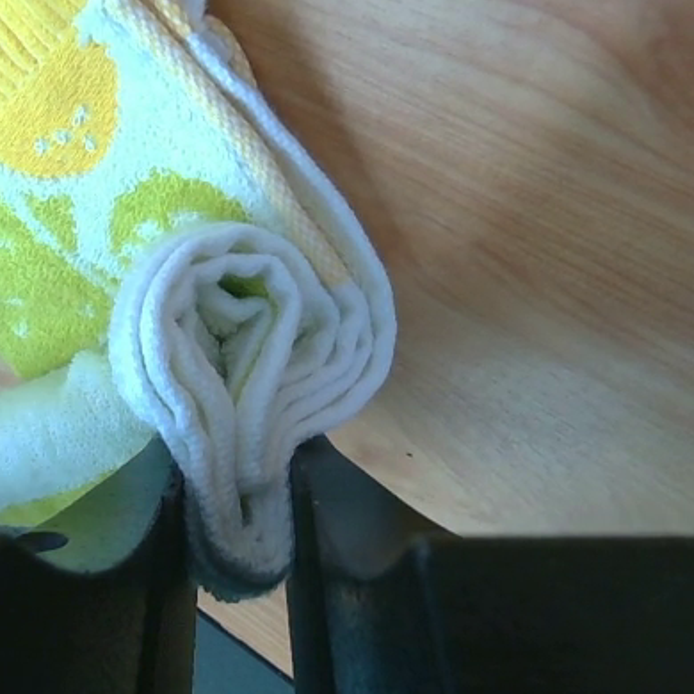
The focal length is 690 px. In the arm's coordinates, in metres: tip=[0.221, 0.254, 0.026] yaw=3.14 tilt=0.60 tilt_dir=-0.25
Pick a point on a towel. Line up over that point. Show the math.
Towel: pixel (72, 159)
Spot straight below the gripper: (276, 374)
Error right in the picture ≈ -0.032 m
Error up in the picture ≈ 0.053 m
Picture right, in the arm's axes = (cos(yaw), sin(yaw)) = (cos(3.14), sin(3.14)) = (-1.000, 0.002)
Picture up, in the arm's axes = (-sin(yaw), cos(yaw)) = (-0.002, -1.000)
Move = error right × picture right + error up × picture up = -0.032 × (-1.000, 0.002) + 0.053 × (-0.002, -1.000) = (0.032, -0.053) m
Target = tip + move = (0.221, 0.254) + (0.032, -0.053) = (0.253, 0.201) m
Distance to move = √(0.032² + (-0.053)²) = 0.062 m
Lined up already (within 0.02 m)? 0.062 ≥ 0.02, so no
